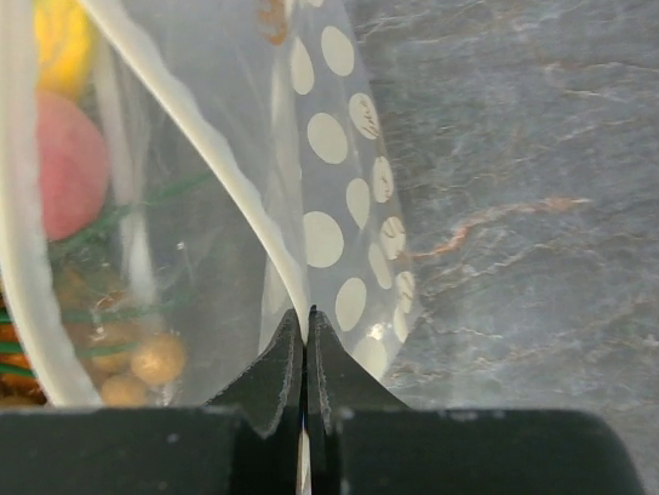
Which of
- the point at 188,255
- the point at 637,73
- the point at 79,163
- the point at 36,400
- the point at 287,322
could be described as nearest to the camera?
the point at 287,322

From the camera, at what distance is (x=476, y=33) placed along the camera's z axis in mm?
362

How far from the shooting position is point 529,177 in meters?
0.362

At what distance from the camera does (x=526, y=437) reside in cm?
3.3

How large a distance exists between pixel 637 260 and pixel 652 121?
0.103 meters

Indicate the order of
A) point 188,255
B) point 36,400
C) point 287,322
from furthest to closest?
point 36,400 → point 188,255 → point 287,322

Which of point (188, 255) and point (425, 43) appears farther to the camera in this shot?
point (425, 43)

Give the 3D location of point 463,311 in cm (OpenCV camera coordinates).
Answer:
(10.2, 4.9, 36.6)

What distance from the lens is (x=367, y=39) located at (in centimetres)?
36.6

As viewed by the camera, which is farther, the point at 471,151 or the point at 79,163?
the point at 471,151

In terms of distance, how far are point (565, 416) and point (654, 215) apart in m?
0.397

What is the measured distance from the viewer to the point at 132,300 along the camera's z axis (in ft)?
0.604

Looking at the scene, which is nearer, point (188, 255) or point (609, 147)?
point (188, 255)

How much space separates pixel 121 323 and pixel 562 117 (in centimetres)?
33.8

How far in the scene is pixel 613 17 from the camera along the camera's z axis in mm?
358

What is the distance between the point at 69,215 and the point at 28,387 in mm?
148

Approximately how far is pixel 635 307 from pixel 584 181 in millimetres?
102

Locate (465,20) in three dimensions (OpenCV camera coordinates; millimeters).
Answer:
(103, -172, 362)

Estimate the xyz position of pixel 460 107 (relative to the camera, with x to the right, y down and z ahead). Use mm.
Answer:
(99, -106, 363)

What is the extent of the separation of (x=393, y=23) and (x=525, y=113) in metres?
0.121

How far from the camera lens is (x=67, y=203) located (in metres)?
0.171

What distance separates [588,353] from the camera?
36.3 centimetres

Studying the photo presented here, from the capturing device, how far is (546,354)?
14.32 inches
